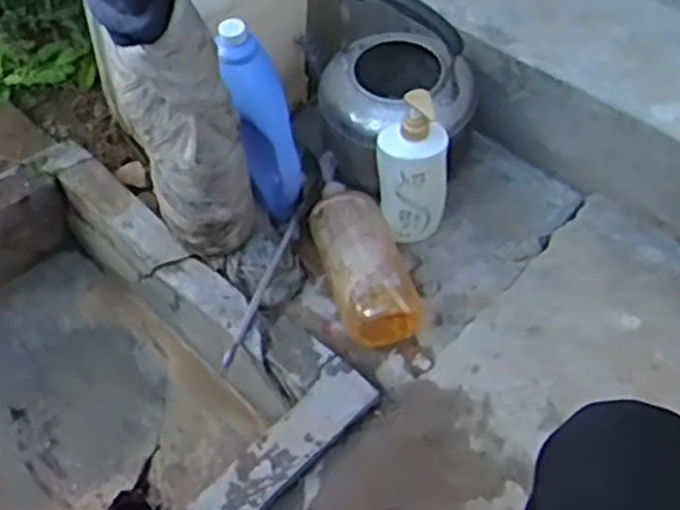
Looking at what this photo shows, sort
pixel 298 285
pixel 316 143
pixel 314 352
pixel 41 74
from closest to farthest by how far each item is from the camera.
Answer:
1. pixel 314 352
2. pixel 298 285
3. pixel 316 143
4. pixel 41 74

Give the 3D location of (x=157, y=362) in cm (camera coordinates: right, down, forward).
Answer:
(-26.9, 15.7, 118.7)

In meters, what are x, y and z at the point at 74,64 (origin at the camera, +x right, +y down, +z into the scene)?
(-0.495, -0.355, 1.481)

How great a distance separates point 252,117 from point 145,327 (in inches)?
15.21

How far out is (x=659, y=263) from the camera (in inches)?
45.28

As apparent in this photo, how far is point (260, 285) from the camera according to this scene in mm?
1091

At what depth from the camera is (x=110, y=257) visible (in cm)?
123.7

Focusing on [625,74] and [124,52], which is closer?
[124,52]

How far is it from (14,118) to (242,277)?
22.60 inches

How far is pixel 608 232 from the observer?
3.895 feet

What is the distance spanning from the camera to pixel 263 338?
1022 mm

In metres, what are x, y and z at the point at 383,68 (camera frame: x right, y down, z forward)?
(0.073, -0.319, 1.371)

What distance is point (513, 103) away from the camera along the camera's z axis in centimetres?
124.5

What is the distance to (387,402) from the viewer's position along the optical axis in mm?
983

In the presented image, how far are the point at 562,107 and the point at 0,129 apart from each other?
3.027ft

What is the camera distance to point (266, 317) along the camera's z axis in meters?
1.061

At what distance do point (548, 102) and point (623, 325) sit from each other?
0.353 m

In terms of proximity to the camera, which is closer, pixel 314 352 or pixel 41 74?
pixel 314 352

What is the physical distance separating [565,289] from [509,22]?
45.7cm

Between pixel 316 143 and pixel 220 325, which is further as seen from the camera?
pixel 316 143

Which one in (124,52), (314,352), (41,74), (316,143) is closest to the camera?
(124,52)

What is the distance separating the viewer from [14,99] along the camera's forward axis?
1.418 metres

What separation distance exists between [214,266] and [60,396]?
0.969 feet
